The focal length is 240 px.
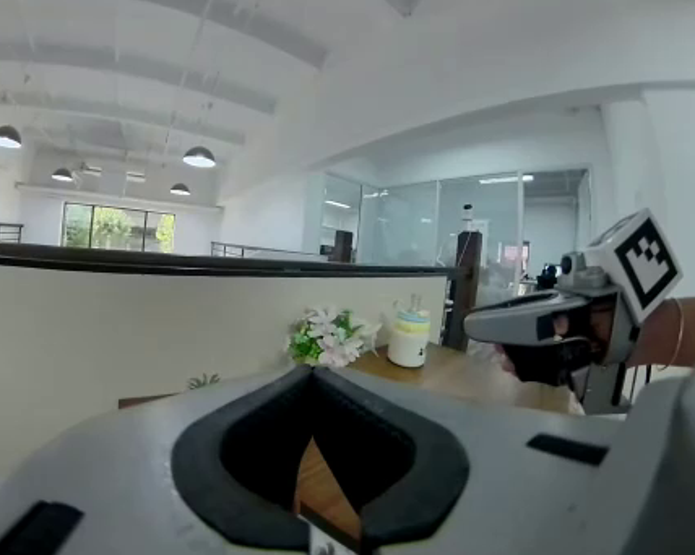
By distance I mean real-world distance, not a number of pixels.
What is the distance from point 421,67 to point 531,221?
2.74 m

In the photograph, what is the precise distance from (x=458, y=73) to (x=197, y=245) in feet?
16.96

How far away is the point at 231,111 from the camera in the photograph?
325.6 cm

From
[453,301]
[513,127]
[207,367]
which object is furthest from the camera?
[513,127]

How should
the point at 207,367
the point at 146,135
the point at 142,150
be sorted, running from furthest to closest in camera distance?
the point at 142,150
the point at 146,135
the point at 207,367

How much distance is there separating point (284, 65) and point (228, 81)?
3.043 ft

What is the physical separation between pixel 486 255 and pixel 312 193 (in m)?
2.70

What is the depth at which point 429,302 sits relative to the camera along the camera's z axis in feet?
3.61

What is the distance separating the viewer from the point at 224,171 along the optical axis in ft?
15.01

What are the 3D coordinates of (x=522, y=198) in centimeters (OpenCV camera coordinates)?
(242.6, -100.6, 295.5)

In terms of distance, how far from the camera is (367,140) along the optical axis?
7.571 ft

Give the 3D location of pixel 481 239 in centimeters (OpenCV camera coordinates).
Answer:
(98.8, -26.1, 170.5)

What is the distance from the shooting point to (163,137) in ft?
11.19

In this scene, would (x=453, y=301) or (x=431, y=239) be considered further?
(x=431, y=239)

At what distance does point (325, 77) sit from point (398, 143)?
1626 mm

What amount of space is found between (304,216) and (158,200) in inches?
138.32

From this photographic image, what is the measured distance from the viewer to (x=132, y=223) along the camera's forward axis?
3650 mm

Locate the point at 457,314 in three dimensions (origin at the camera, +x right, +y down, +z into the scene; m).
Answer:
(0.737, 0.251, 1.615)

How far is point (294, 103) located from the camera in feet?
10.54

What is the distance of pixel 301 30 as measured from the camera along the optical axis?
6.651 feet

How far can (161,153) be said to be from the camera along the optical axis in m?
3.80

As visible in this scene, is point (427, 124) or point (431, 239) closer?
point (427, 124)

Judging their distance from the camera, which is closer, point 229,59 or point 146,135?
point 229,59
